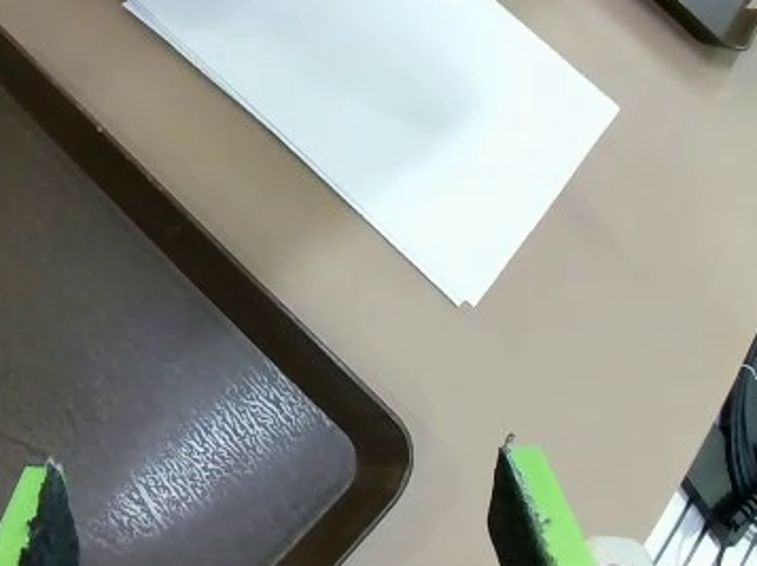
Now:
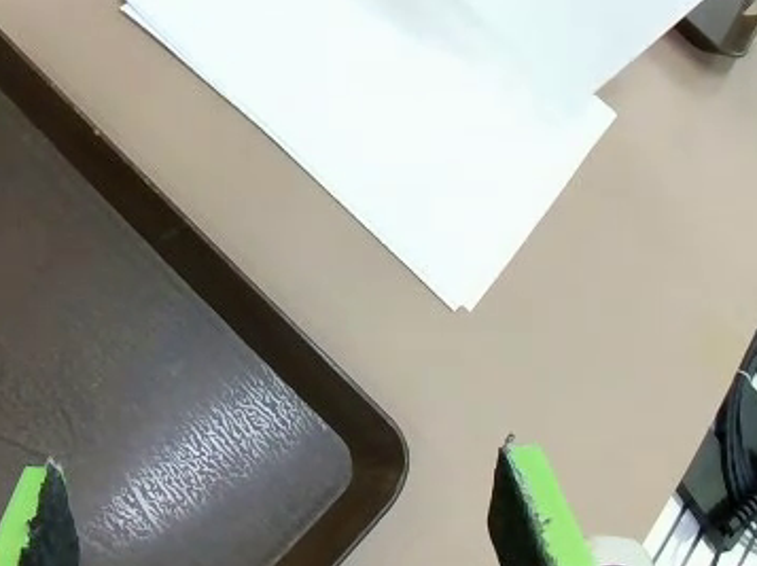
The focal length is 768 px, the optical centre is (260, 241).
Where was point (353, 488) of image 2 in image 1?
[356, 485]
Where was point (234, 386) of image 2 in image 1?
[238, 383]
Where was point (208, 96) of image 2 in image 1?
[211, 92]
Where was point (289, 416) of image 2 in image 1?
[293, 412]
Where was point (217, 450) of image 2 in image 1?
[221, 447]
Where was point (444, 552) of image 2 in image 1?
[449, 548]
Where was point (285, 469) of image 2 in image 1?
[289, 466]
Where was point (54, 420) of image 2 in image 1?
[57, 418]
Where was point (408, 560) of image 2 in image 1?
[413, 556]
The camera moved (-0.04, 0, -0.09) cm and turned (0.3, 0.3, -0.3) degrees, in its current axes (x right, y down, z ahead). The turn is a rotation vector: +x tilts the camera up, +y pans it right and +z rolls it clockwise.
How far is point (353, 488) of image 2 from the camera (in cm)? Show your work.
In image 1: (356, 485)
Lens distortion: too large to triangulate
Estimated depth ≈ 39.0 cm
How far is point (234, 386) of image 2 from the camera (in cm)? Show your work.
In image 1: (238, 383)
Lens distortion: small
Without the rotation = (238, 383) rotated by (-0.3, -0.3, 0.3) degrees = (233, 387)
Disparity in x = 233 - 234 = -1 px, too small to triangulate
Estimated depth ≈ 40.4 cm
